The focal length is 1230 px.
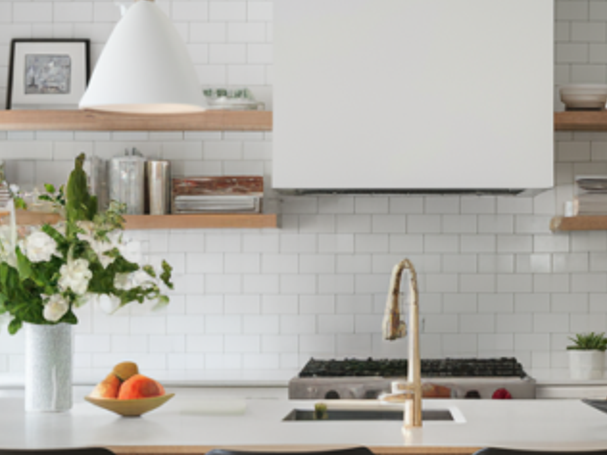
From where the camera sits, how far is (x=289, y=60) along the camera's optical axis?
4.91m

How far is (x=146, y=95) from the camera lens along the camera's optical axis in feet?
11.1

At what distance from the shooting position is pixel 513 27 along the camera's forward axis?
15.9ft

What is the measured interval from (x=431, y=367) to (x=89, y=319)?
1539 millimetres

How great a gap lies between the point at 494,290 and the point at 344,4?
1397 millimetres

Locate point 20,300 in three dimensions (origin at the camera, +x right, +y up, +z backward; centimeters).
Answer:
(-75, -20, -338)

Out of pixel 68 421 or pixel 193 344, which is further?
pixel 193 344

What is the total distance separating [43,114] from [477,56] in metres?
1.78

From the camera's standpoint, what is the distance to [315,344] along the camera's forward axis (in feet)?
17.7

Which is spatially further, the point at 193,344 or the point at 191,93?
the point at 193,344

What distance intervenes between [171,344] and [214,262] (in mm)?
408

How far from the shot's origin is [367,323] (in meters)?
5.39

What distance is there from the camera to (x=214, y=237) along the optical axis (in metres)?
5.48

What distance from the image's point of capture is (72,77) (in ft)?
17.9

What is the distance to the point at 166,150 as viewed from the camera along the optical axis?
546 cm

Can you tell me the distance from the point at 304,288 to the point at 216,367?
1.71ft

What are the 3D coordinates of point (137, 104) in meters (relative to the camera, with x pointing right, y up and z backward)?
(-0.44, 0.33, -3.38)

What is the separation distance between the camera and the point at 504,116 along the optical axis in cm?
484

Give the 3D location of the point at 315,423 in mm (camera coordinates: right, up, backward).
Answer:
(34, -508, -3161)

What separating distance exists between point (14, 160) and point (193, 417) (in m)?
2.56
